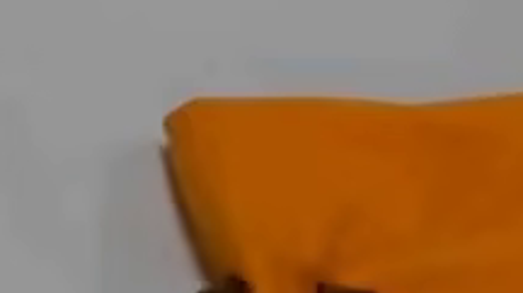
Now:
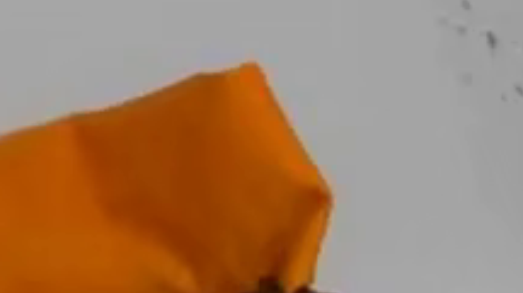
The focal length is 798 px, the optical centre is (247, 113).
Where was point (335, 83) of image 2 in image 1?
out of view
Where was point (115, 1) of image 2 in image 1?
out of view
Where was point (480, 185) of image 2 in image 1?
out of view
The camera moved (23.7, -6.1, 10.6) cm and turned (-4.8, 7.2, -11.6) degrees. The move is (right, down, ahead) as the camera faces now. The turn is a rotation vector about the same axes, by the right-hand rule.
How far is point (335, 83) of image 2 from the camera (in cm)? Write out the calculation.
In image 1: out of view, so can't triangulate
Estimated depth ≈ 45.1 cm
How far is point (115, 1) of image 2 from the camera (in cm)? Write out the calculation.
In image 1: out of view, so can't triangulate
Estimated depth ≈ 39.8 cm
